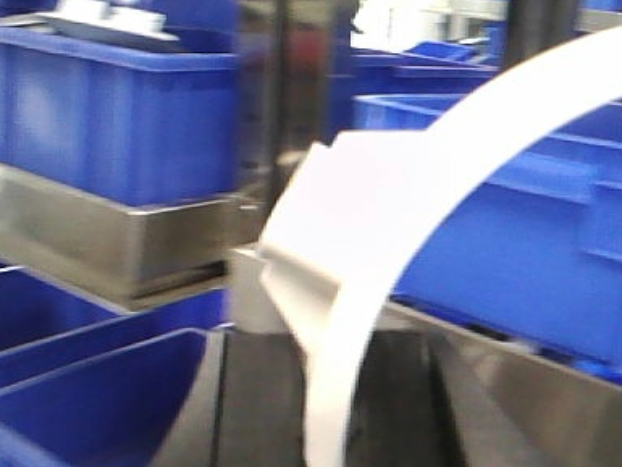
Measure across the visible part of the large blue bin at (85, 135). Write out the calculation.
Real size ≈ 14.7 cm
Opposite edges: (83, 187), (90, 42)
Size in the image = √((90 − 83)² + (187 − 42)²) = 145 px
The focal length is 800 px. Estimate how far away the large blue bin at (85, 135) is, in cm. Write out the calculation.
Depth = focal length × real size / size in the image = 800 × 14.7 / 145 = 81.1 cm
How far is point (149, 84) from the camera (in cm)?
77.1
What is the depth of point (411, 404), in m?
0.095
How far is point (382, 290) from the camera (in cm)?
9.7
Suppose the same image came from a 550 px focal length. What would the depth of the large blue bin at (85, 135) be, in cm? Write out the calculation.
Depth = focal length × real size / size in the image = 550 × 14.7 / 145 = 55.8 cm
